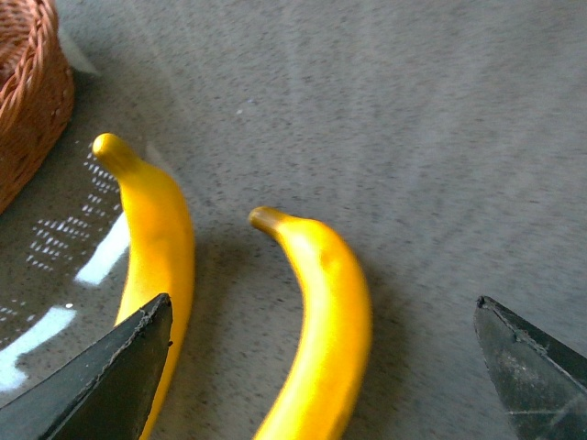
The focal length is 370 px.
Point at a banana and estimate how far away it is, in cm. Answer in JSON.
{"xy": [161, 261], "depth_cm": 21.6}
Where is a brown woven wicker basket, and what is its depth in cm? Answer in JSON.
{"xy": [35, 72], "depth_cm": 24.3}
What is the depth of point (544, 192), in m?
0.24
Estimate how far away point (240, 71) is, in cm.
30.9
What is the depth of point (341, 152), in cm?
27.0
